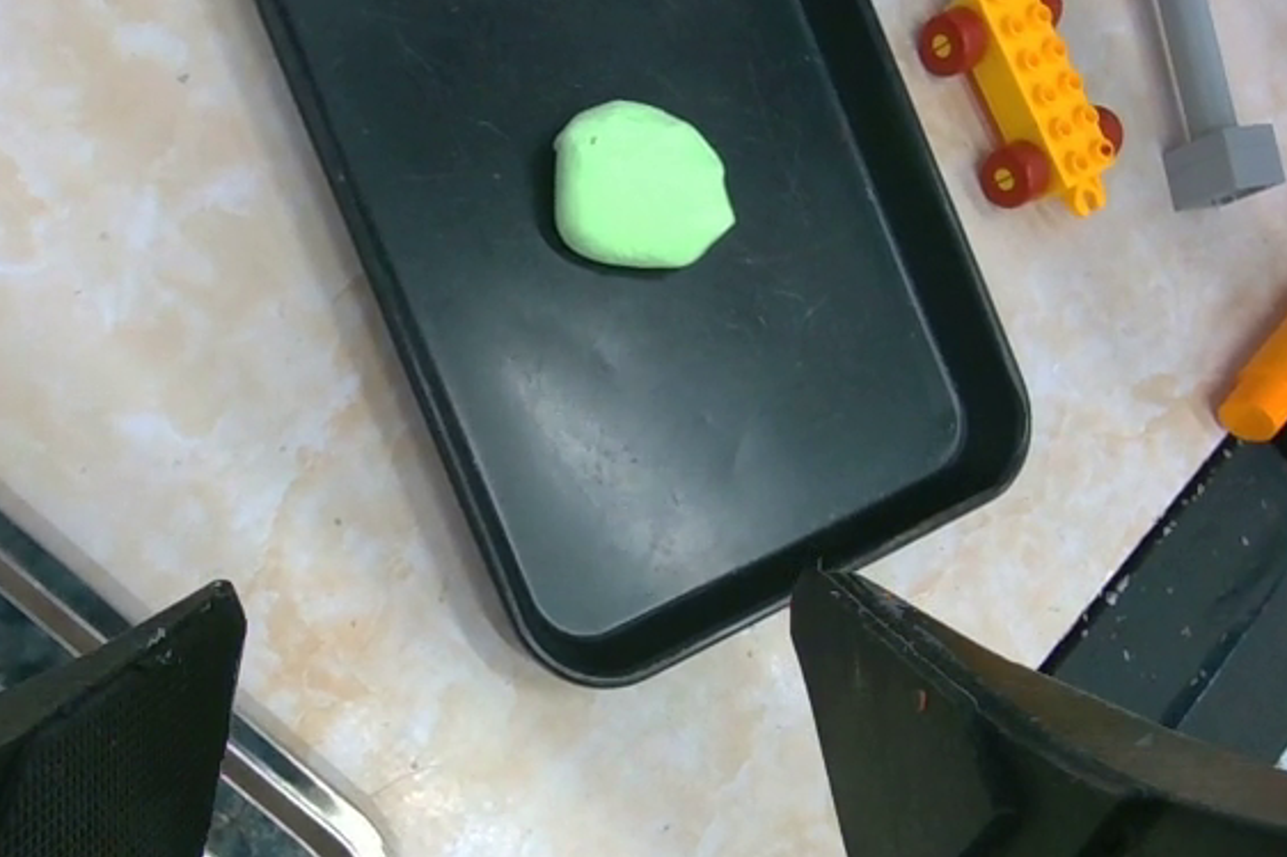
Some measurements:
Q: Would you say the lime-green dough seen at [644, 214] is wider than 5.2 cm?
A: Yes
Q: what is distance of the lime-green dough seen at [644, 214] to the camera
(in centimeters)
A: 36.8 cm
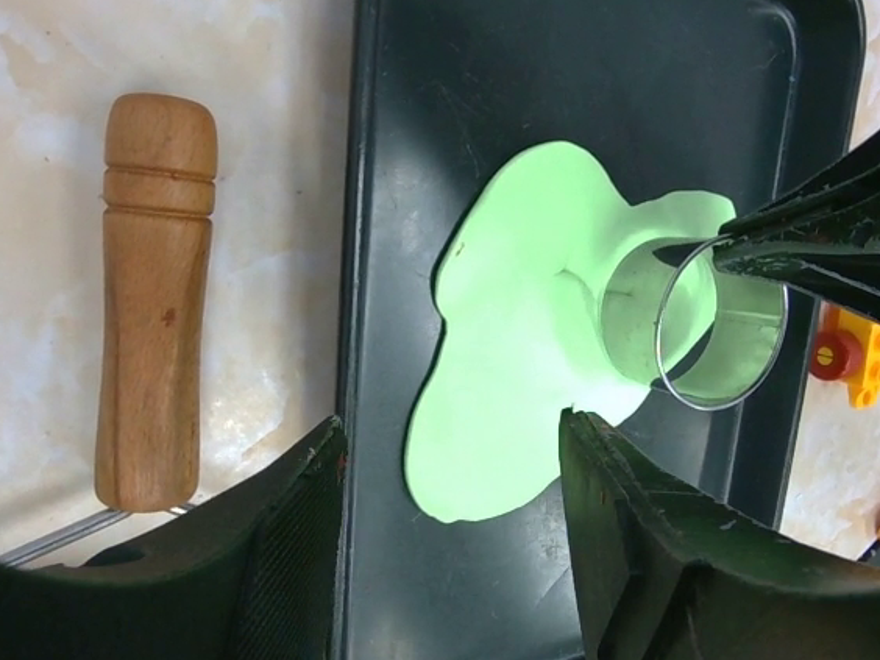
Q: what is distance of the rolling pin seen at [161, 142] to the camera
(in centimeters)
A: 17.5 cm
